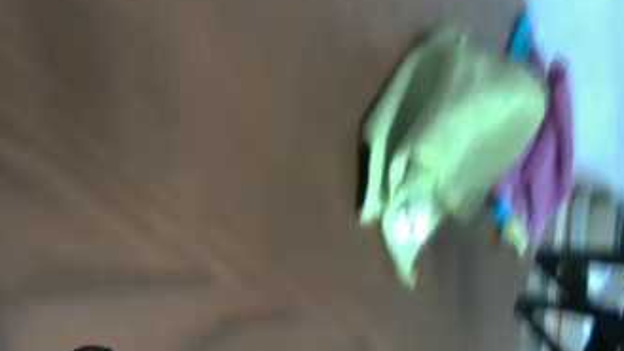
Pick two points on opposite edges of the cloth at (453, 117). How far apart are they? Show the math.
Actual size ≈ 15.4 cm
Endpoints: (377, 220), (501, 55)
Size in the image = √((501 − 377)² + (220 − 55)²) = 206 px
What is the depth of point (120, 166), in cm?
22.3
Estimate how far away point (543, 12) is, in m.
0.939
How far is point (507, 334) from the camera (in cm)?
89.4
